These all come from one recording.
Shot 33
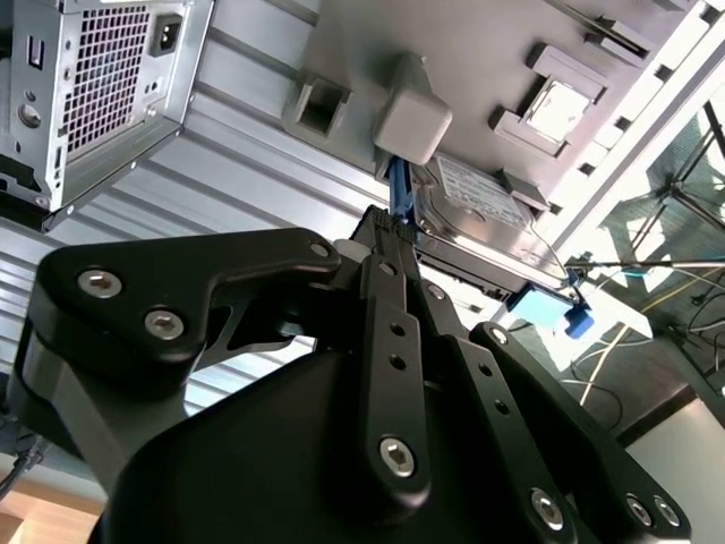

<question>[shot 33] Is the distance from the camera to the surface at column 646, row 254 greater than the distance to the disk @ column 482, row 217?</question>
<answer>Yes.</answer>
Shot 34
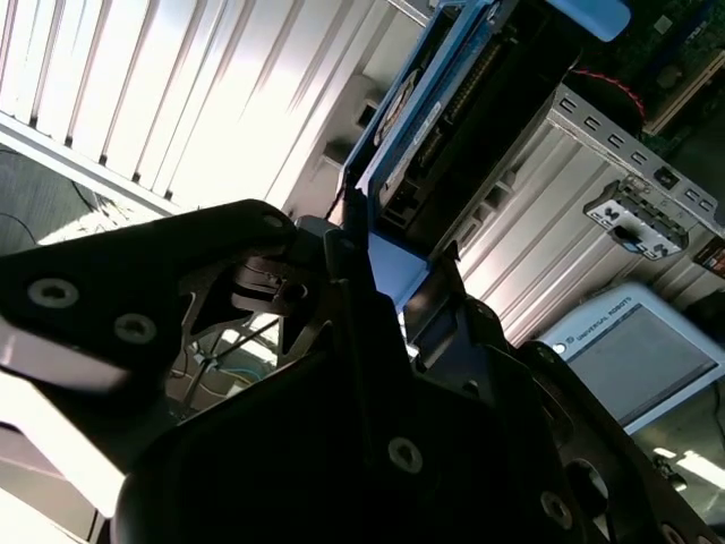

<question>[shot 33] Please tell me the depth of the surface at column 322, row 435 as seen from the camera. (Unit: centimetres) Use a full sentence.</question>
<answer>As far as I can tell, the surface at column 322, row 435 is 7.1cm from the camera.</answer>
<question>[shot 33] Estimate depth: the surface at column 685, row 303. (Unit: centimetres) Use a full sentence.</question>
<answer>Seen from the camera, the surface at column 685, row 303 lies at a depth of 137.4cm.</answer>
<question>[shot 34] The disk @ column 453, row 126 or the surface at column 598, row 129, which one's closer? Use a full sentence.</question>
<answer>Of the surface at column 598, row 129 and the disk @ column 453, row 126, the lower depth value goes to the disk @ column 453, row 126.</answer>
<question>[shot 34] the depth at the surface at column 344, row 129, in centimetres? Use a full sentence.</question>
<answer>The surface at column 344, row 129 appears at a camera distance of 47.4cm.</answer>
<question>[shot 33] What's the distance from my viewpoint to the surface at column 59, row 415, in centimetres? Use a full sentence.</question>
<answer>The distance from the camera to the surface at column 59, row 415 is 7.6cm.</answer>
